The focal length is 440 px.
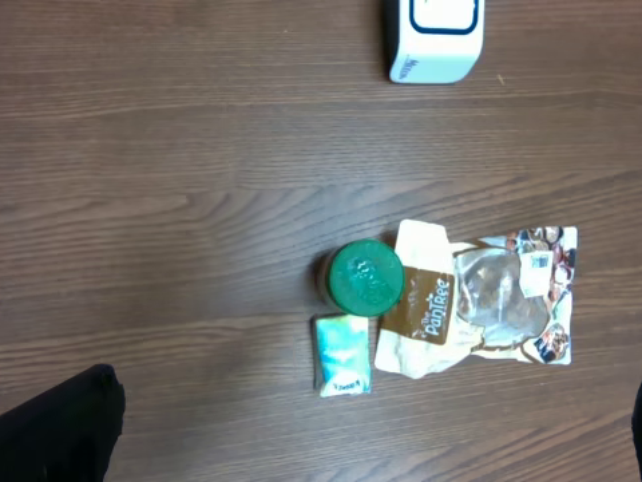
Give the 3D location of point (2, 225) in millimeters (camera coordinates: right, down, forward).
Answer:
(-287, -14, 416)

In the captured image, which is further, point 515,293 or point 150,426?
point 515,293

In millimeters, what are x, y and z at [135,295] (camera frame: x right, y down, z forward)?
(-173, 51, 424)

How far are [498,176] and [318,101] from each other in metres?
0.220

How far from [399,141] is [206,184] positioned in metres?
0.208

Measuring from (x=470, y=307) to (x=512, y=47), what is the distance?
0.318 metres

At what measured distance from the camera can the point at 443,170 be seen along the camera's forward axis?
0.476 metres

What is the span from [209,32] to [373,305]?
0.325 meters

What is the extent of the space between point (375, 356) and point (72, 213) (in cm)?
32.2

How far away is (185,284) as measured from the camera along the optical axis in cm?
43.1

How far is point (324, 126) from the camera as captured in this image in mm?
463

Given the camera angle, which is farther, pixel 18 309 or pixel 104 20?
pixel 104 20

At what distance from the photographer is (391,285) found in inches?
14.50

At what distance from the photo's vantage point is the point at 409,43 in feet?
1.370

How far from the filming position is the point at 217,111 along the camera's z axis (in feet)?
1.477

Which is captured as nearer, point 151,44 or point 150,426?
point 150,426

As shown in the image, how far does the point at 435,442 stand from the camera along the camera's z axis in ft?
1.468

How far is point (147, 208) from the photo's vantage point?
1.421ft

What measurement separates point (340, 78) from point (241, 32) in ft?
0.368

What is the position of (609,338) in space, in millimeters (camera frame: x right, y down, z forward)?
(342, 115, 485)

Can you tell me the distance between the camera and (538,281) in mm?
457
